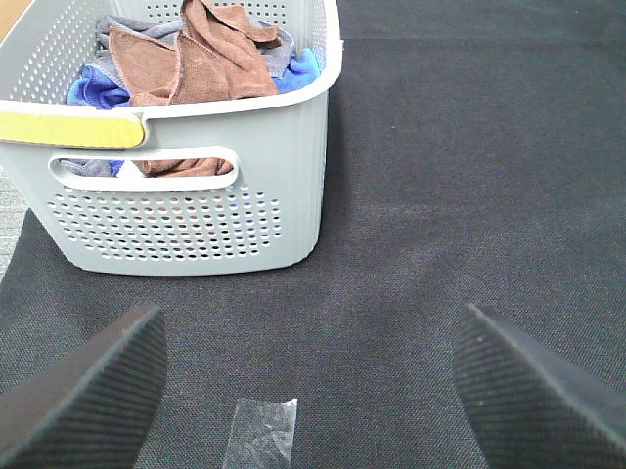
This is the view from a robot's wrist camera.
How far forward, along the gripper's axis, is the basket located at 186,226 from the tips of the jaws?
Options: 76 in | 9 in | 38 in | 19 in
9 in
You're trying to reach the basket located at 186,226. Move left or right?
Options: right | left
left
